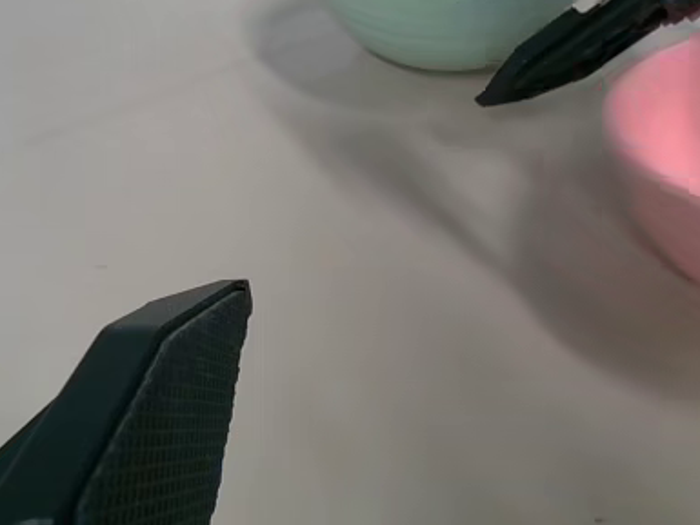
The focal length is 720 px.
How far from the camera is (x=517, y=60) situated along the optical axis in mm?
261

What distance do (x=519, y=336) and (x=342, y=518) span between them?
0.072 metres

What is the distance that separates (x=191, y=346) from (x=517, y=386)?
131mm

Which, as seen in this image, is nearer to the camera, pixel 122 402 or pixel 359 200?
pixel 122 402

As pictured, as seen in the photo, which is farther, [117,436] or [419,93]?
[419,93]

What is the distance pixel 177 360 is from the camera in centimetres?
7.7

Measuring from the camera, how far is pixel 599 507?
0.164 m

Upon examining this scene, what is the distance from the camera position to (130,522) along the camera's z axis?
6.7 centimetres

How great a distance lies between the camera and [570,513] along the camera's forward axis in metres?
0.165

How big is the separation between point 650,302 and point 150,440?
175 mm

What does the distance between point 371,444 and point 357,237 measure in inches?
3.11

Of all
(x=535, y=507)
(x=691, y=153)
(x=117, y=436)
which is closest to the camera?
(x=117, y=436)

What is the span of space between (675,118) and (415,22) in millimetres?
112

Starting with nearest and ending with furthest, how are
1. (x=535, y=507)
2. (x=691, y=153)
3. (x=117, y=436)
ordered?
(x=117, y=436) < (x=535, y=507) < (x=691, y=153)

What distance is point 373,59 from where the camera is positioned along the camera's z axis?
0.321 m

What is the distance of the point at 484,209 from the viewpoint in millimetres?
243

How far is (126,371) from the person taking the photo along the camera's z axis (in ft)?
0.235

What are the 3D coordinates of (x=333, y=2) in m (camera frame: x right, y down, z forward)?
(-0.007, -0.112, 0.307)

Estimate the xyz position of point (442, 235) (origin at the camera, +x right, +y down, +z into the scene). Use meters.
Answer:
(0.031, -0.009, 0.238)

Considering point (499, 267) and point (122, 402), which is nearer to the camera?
point (122, 402)

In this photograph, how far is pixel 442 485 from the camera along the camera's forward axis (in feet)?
0.579

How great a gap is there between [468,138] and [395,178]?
3.4cm

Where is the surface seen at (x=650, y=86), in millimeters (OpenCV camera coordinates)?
(98, -58, 224)
